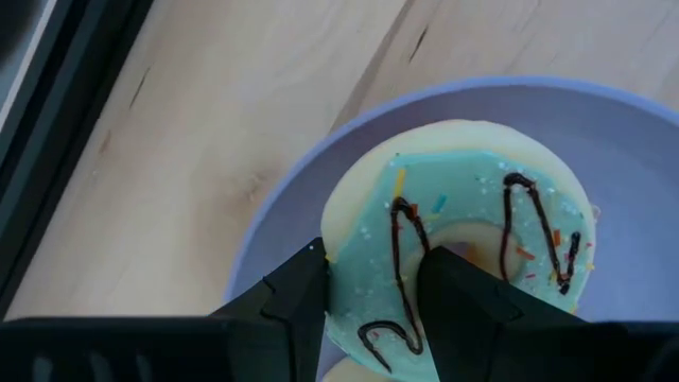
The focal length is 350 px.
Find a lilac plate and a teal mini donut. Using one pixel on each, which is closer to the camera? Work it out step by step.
Lilac plate: at (609, 131), depth ~ 10.8 cm
Teal mini donut: at (460, 181), depth ~ 8.4 cm
Depths: 8.4 < 10.8
Answer: teal mini donut
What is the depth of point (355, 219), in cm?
8.8
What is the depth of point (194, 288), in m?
0.151
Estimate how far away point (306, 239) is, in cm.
12.0
